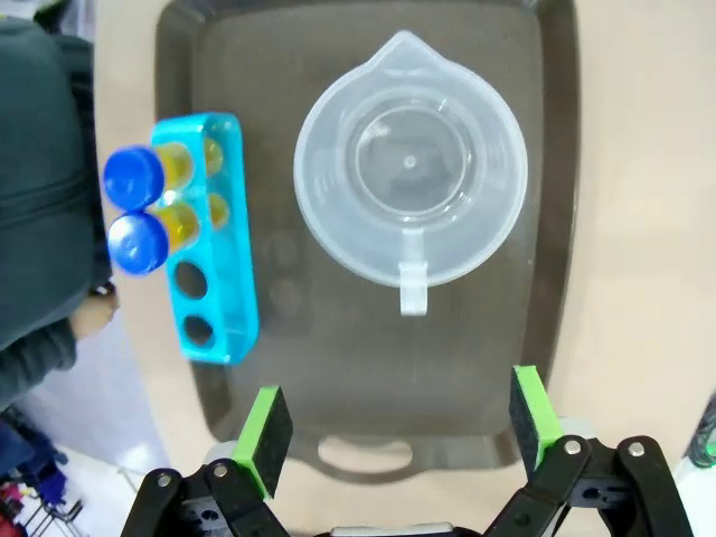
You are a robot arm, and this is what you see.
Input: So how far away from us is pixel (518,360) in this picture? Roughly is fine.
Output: ~303 mm.
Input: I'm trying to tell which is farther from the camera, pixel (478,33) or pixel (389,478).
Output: Pixel (389,478).
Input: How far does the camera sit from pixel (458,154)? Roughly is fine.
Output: ~258 mm.
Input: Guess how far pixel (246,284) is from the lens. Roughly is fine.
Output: ~294 mm.
